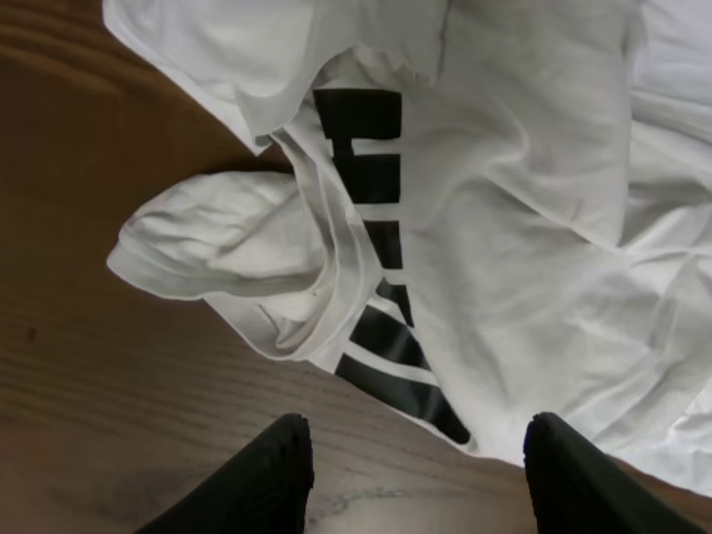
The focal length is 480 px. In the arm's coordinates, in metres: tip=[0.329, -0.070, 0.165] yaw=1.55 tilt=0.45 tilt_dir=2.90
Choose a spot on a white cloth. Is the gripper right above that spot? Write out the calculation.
White cloth: at (643, 275)
Where the gripper would land: (385, 327)
Error right in the picture: about 0.145 m
Error up in the picture: about 0.030 m
Picture right, in the arm's axes = (cos(yaw), sin(yaw)) = (cos(1.55), sin(1.55)) = (0.021, 1.000)
Picture up, in the arm's axes = (-sin(yaw), cos(yaw)) = (-1.000, 0.021)
Move = error right * picture right + error up * picture up = 0.145 * (0.021, 1.000) + 0.030 * (-1.000, 0.021) = (-0.027, 0.146) m
Goal = tip + move = (0.329, -0.070) + (-0.027, 0.146) = (0.302, 0.076) m
Length of the move = sqrt((-0.027)^2 + 0.146^2) = 0.148 m
Lined up (within 0.02 m)? 0.148 >= 0.02, so no
